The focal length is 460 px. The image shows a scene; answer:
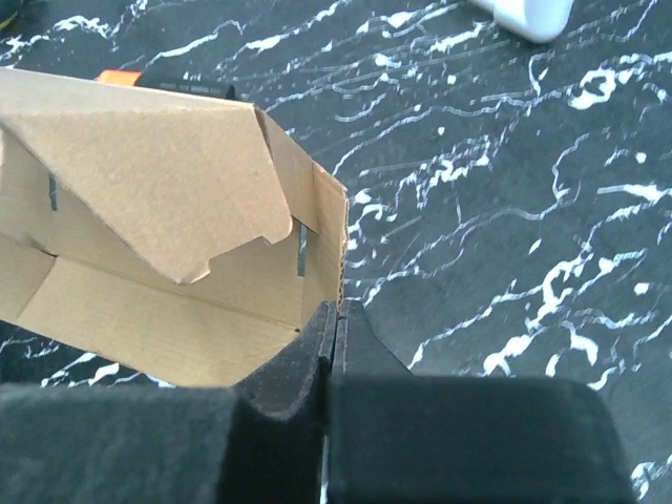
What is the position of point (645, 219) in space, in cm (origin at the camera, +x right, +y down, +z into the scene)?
(18.1, -1.9, 25.4)

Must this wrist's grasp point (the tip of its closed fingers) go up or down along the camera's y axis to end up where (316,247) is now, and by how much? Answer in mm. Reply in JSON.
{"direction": "up", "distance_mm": 21}

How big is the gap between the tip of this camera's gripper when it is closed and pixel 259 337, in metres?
0.109

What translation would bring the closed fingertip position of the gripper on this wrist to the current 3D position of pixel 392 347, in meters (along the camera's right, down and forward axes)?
(0.029, 0.032, 0.094)

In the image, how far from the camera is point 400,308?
0.253 meters

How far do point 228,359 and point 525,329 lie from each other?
160 millimetres

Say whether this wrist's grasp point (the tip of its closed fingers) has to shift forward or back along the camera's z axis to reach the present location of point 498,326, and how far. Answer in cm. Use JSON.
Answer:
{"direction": "forward", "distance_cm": 9.0}

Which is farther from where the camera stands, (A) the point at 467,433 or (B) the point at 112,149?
(B) the point at 112,149

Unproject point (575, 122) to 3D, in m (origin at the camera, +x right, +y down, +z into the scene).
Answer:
(0.160, -0.086, 0.293)

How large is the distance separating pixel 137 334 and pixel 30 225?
0.087 meters

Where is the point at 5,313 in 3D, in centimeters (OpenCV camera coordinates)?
(-19.6, 3.7, 28.1)

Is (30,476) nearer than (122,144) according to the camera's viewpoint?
Yes

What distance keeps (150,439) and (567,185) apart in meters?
0.292

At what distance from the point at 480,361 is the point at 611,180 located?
0.143 m

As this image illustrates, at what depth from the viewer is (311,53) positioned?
361 millimetres

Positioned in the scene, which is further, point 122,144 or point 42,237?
point 42,237

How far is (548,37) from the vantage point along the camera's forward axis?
0.317 metres

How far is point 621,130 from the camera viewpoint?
0.284 m

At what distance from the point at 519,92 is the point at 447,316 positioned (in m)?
0.174

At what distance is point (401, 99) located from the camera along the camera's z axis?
1.065 ft

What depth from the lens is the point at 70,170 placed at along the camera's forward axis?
4.55 inches

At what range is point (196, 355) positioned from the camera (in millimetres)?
252

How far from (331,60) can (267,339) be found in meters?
0.225

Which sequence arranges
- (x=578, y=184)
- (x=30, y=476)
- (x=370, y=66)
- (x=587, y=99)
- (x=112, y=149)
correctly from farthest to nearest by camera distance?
(x=370, y=66) → (x=587, y=99) → (x=578, y=184) → (x=112, y=149) → (x=30, y=476)

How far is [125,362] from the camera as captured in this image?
0.851ft

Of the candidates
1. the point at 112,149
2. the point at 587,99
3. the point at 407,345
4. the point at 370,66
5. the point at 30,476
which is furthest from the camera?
the point at 370,66

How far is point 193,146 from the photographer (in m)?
0.144
